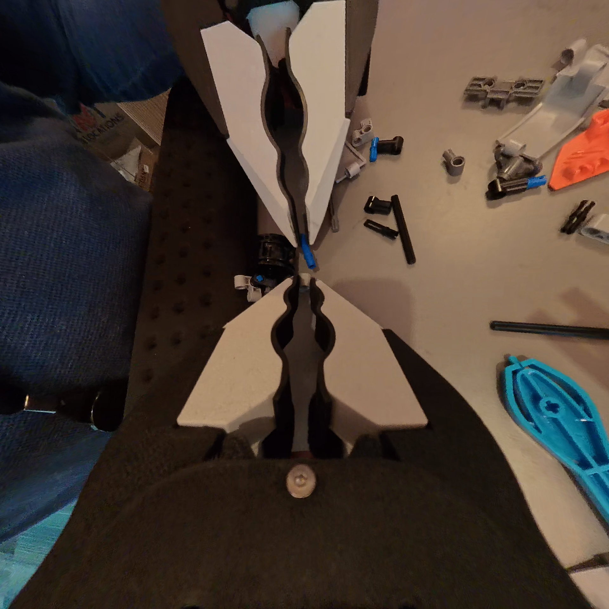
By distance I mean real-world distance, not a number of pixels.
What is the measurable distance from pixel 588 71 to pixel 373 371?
17.7cm

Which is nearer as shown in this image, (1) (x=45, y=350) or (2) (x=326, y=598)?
(2) (x=326, y=598)

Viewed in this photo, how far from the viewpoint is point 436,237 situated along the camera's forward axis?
0.146m

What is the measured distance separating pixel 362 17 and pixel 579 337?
0.165 metres

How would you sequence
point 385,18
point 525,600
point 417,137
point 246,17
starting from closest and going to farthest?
1. point 525,600
2. point 246,17
3. point 417,137
4. point 385,18

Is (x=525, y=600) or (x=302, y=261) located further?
(x=302, y=261)

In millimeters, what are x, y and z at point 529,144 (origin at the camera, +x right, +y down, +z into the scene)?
(123, -87, 139)

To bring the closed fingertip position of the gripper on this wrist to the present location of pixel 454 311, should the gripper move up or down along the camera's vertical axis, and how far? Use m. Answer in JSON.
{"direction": "down", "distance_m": 0.019}

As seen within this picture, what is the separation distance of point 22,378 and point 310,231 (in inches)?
6.85

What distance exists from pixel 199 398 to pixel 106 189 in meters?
0.201

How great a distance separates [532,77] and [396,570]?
0.239 meters

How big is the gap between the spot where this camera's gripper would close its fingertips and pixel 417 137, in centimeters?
12.1

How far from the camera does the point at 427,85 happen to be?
176 millimetres

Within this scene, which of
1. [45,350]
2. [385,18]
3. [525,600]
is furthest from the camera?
[385,18]

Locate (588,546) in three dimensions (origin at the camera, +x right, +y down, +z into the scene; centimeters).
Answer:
(10.4, 8.9, 9.4)

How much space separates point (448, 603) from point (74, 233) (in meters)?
0.225

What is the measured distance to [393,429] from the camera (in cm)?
6.3

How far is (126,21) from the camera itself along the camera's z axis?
198 millimetres

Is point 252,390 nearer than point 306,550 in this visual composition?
No

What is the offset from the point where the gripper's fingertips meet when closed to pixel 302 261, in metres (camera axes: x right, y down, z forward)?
(-0.002, -0.014, 0.021)

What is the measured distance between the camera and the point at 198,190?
203mm

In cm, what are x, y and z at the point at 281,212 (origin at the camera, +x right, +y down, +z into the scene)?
(-1.3, -5.1, 14.1)

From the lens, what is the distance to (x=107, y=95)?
25.3 cm

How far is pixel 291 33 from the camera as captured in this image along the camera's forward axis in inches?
4.35

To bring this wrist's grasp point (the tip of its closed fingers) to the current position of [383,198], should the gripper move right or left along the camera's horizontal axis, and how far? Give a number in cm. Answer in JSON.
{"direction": "right", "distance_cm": 5.1}

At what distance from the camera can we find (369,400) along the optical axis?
69mm

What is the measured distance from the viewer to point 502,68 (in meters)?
0.159
